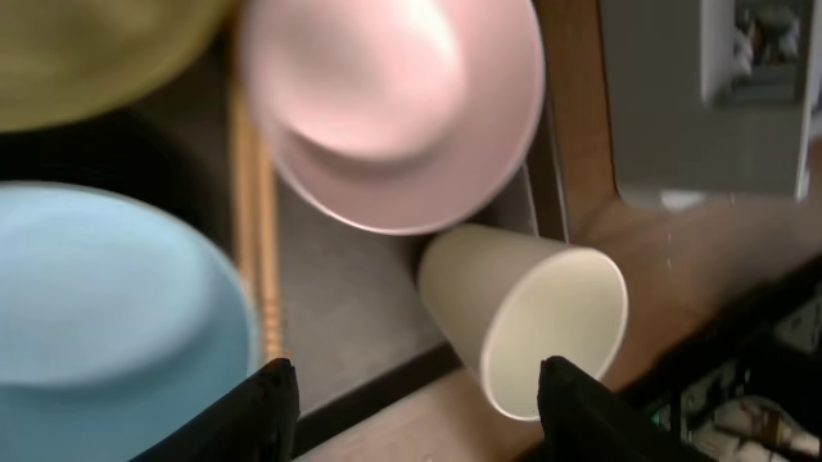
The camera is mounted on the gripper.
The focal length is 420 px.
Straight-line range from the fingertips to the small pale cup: 13 centimetres.
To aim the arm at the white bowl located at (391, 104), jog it 1 centimetre left and 4 centimetres up.
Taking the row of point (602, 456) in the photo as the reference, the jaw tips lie above it.
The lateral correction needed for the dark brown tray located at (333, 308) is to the left.
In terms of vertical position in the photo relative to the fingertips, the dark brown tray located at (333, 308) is further up.
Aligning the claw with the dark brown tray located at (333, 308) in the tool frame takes 4 centimetres left and 6 centimetres down.
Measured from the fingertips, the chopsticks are 13 centimetres away.
